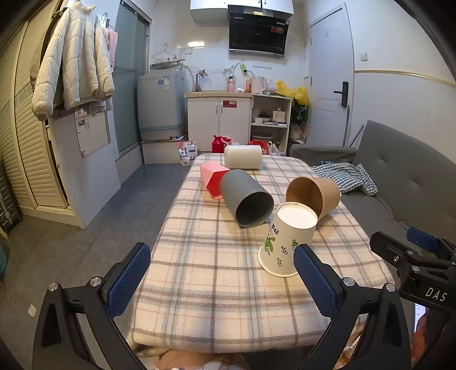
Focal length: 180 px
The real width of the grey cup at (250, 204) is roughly sixty-four millimetres.
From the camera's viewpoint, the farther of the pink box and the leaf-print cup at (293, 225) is the pink box.
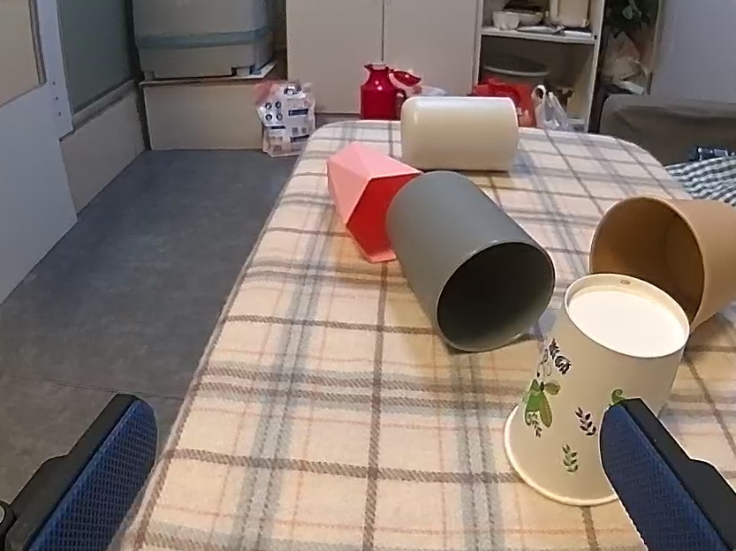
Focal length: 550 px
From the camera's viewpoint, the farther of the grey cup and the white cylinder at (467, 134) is the white cylinder.
